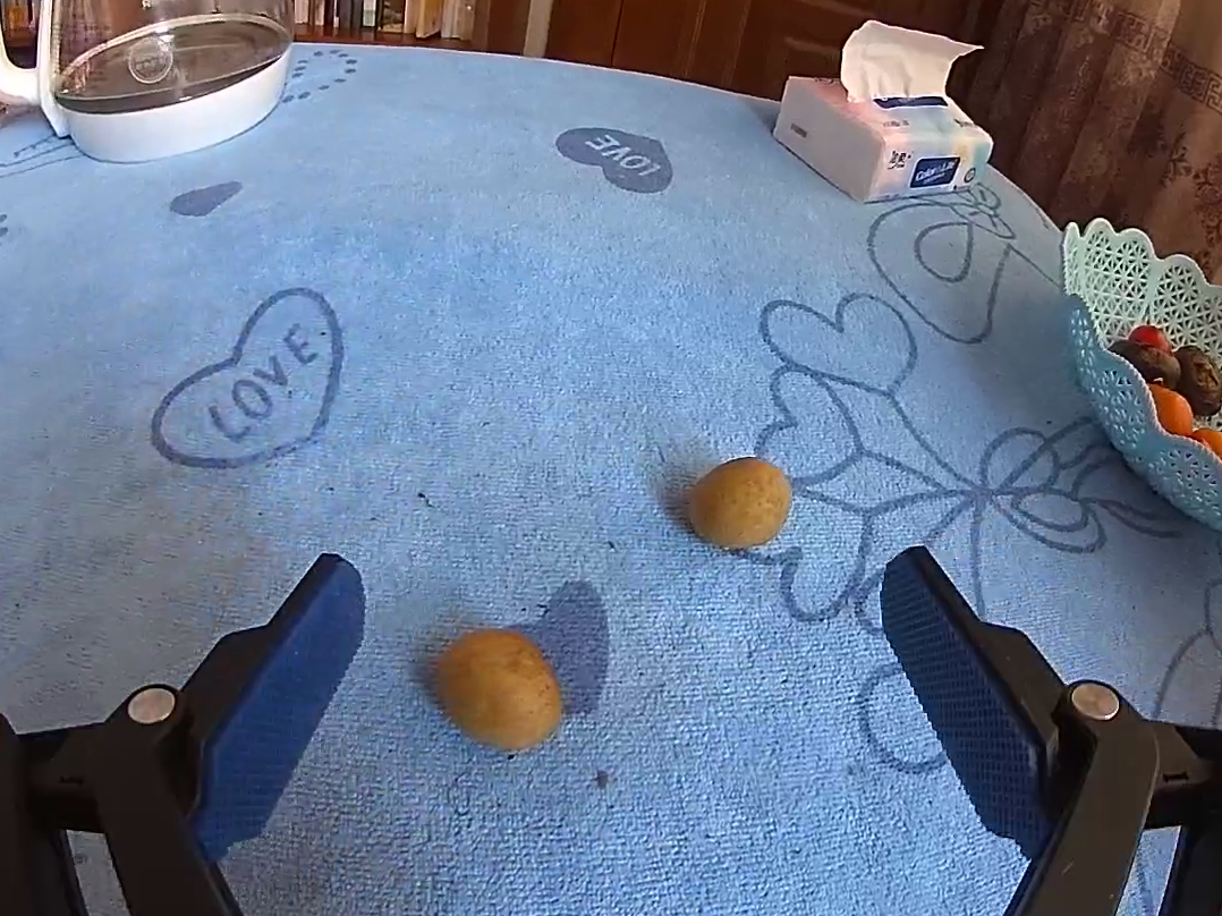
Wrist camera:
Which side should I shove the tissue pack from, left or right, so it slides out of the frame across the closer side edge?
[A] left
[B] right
[A]
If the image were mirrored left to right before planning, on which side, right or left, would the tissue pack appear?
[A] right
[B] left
[B]
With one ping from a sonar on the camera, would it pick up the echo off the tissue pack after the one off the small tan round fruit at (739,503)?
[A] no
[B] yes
[B]
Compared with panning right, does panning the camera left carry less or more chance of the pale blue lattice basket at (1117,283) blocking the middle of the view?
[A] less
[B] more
[A]
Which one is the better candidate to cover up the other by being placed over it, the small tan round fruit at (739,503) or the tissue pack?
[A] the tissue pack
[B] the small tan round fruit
[A]
